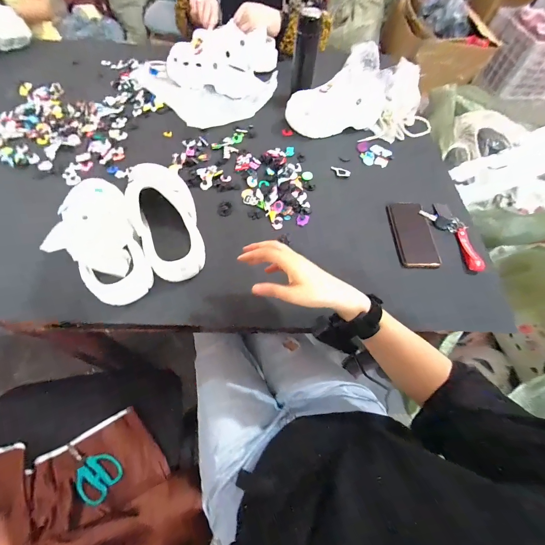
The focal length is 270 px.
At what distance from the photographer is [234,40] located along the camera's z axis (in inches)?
31.88

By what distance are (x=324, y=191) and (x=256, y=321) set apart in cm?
33.2

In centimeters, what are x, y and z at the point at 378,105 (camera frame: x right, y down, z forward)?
(27.4, -43.3, 70.7)

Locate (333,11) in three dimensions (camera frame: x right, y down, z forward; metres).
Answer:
(0.456, -1.942, 2.035)

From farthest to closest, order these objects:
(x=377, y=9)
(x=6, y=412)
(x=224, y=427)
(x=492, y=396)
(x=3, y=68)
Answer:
(x=377, y=9)
(x=3, y=68)
(x=6, y=412)
(x=224, y=427)
(x=492, y=396)

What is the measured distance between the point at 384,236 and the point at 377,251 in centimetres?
4.5

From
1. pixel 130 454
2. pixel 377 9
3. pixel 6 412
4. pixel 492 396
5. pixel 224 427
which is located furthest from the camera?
pixel 377 9

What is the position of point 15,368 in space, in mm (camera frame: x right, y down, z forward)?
(-1061, 397, 1126)

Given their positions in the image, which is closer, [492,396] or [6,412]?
[492,396]

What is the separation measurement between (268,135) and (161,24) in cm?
193.4

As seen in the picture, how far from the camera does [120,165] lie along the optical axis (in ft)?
2.088

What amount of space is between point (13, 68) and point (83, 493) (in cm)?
118.8

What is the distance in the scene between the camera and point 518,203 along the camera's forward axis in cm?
90.1

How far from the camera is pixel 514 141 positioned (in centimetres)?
68.4

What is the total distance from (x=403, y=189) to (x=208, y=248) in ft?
1.517

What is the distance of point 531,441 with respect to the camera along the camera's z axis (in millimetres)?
283

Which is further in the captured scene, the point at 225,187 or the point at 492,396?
the point at 225,187

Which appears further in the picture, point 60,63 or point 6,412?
point 60,63

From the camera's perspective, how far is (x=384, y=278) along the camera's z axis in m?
0.724

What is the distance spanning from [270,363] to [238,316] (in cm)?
18.5

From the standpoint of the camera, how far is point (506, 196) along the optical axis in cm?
72.9

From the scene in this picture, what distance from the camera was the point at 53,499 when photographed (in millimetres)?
571

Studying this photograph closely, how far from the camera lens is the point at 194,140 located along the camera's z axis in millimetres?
678
